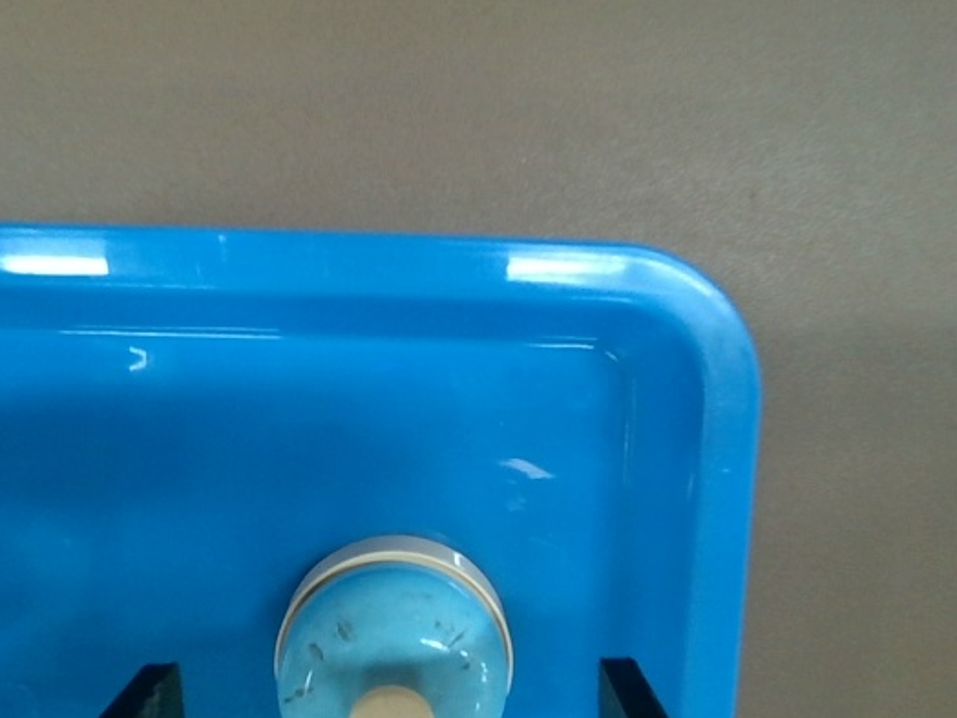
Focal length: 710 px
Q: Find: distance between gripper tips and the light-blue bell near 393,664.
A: 0.3 centimetres
